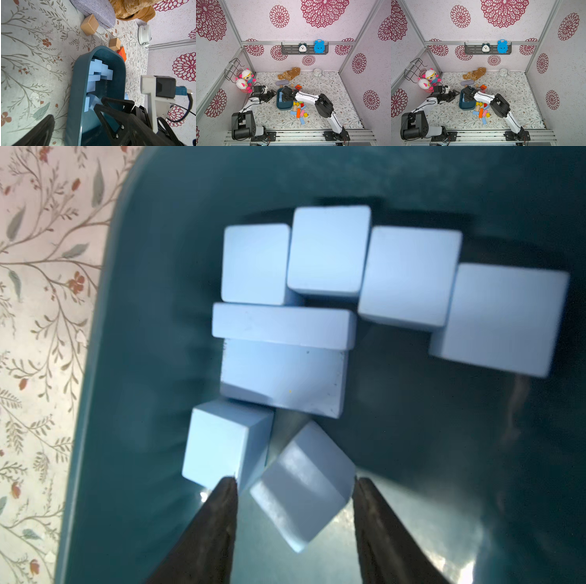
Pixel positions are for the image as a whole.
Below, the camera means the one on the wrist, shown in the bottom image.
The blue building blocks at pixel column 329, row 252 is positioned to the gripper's right.
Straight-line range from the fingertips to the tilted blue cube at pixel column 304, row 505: 8 millimetres.
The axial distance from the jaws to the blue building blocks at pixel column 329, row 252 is 41 millimetres.
